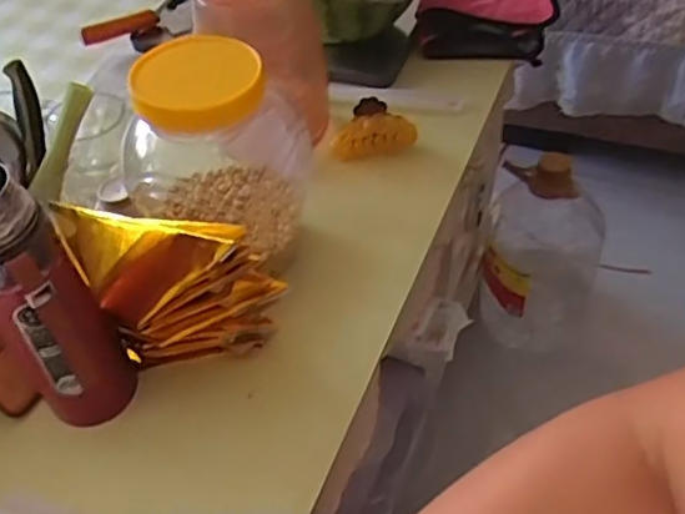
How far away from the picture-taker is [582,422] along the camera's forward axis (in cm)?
39.0

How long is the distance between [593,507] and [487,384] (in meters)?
0.838

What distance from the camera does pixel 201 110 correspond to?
0.480 m

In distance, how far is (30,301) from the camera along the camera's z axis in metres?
0.431

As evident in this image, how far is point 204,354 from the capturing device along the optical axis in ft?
1.865

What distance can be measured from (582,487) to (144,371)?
0.347 metres

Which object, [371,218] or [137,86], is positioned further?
[371,218]

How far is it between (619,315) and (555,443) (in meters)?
0.885

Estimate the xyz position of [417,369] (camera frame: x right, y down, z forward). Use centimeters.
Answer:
(10.0, 15.1, 95.0)

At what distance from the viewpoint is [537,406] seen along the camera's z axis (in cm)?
121.2

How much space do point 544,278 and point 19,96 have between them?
30.67 inches

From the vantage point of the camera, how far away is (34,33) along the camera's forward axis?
0.935 metres

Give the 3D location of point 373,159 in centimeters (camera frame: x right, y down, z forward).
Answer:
(3.1, -9.9, 71.8)

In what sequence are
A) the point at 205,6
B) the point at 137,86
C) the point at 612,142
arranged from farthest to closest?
the point at 612,142 → the point at 205,6 → the point at 137,86

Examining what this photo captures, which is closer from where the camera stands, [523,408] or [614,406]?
[614,406]

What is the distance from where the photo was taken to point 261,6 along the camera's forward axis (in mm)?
612

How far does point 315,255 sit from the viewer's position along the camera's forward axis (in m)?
0.638

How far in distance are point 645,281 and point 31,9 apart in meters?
1.056

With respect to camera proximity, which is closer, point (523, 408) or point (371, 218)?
point (371, 218)

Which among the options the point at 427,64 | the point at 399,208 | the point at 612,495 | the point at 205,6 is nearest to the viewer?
the point at 612,495

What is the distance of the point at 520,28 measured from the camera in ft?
2.765

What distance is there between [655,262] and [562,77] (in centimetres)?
36.1

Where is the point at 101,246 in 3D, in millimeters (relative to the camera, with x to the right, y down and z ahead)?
(-181, -8, 534)
